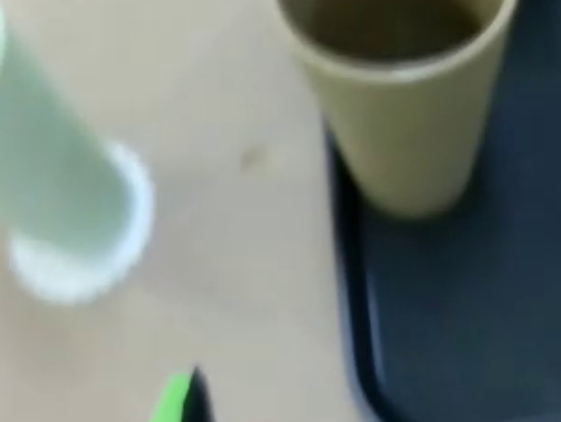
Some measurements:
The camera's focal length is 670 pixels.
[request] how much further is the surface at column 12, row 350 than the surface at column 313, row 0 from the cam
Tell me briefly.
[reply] About 4.9 in further away.
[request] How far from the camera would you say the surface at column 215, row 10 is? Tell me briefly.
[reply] The depth is 16.9 in.
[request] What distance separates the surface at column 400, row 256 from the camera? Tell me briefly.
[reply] Estimated at 13.7 in.
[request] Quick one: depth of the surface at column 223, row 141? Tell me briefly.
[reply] It's 15.6 in away.
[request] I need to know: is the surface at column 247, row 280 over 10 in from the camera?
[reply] Yes
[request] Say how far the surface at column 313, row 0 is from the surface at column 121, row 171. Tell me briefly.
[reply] Roughly 7.0 in.
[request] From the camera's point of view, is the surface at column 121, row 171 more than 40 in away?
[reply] No
